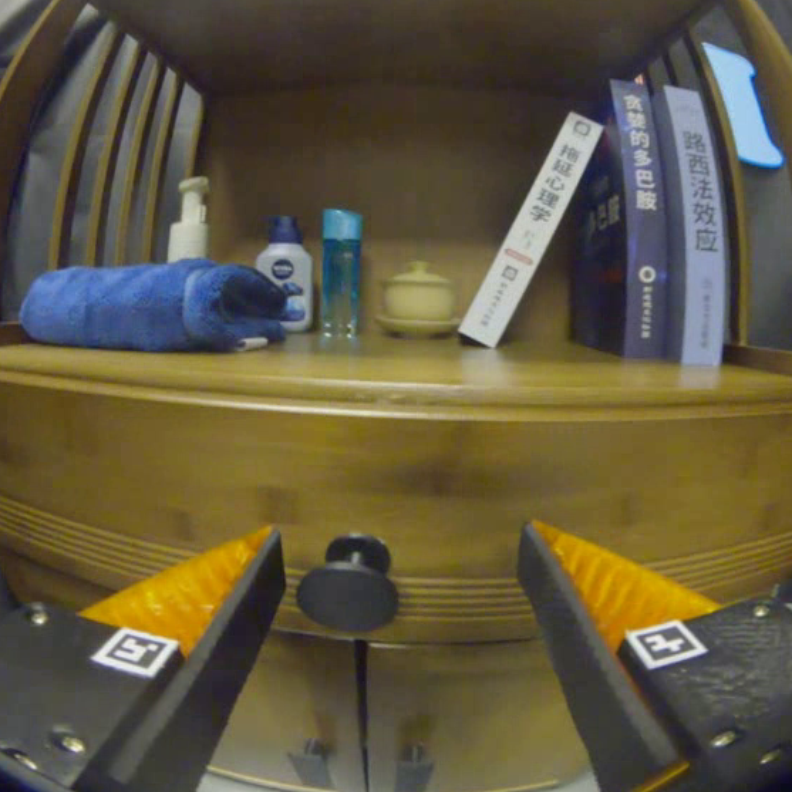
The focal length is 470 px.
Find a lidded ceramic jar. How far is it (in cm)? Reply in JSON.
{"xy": [418, 297], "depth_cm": 42.7}
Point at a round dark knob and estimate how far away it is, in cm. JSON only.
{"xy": [349, 585], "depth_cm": 15.2}
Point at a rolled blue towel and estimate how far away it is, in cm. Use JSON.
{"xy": [145, 306], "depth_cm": 24.4}
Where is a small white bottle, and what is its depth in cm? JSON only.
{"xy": [286, 268], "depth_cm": 45.9}
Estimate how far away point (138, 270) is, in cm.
25.8
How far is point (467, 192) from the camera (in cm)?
51.5
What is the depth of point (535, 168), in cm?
50.9
